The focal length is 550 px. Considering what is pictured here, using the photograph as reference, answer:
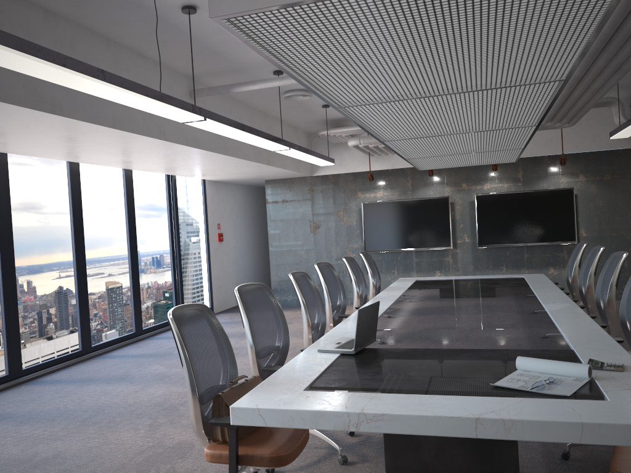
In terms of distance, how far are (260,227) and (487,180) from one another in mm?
5416

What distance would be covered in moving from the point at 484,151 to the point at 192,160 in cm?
376

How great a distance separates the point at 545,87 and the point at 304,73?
1571 mm

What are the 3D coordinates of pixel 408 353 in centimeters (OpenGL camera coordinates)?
(57, -72, -333)

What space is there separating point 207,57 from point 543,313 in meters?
4.02

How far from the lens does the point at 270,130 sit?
8.65 metres

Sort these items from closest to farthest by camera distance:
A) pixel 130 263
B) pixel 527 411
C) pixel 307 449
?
pixel 527 411 → pixel 307 449 → pixel 130 263

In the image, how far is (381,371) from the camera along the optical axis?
117 inches

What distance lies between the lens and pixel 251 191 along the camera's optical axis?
1243 centimetres

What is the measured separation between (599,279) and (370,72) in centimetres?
359

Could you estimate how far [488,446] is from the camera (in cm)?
255

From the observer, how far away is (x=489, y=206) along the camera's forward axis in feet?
31.5

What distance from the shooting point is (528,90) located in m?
3.37

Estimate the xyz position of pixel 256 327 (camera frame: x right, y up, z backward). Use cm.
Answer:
(-41, -64, -380)

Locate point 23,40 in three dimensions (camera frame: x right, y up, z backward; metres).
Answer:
(-1.40, 0.94, -2.62)

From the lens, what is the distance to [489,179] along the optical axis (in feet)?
31.9

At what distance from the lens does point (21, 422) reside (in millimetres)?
4776

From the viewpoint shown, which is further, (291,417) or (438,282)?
(438,282)

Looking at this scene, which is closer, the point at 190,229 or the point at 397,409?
the point at 397,409

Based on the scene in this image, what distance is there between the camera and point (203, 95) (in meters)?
6.22

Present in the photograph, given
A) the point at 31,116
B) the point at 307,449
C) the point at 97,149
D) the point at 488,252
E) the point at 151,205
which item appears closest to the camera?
the point at 307,449

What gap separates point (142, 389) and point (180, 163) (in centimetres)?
328

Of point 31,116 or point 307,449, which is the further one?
point 31,116
